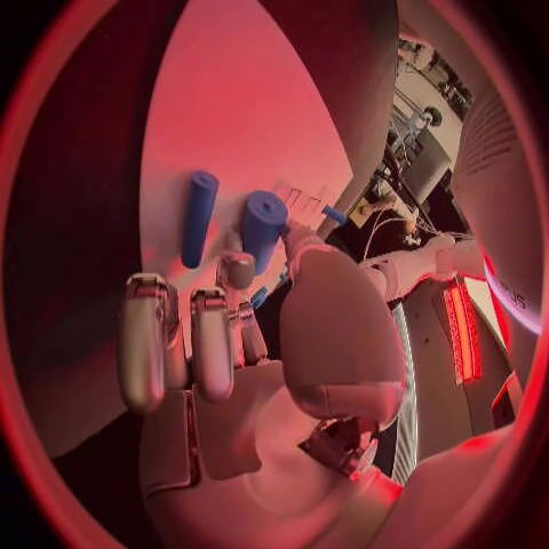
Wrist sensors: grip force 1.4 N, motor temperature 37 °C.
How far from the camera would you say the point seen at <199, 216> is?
Maybe 3 in.
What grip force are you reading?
The grip force is 1.4 N.
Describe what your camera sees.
A robotic hand with metallic fingers reaches towards blue cylindrical objects on a pale surface under reddish light, with a cluttered workspace behind.
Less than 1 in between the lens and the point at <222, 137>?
no
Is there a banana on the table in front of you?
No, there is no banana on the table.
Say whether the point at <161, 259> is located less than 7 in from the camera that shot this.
yes
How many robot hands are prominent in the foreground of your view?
There is one robot hand in the foreground.
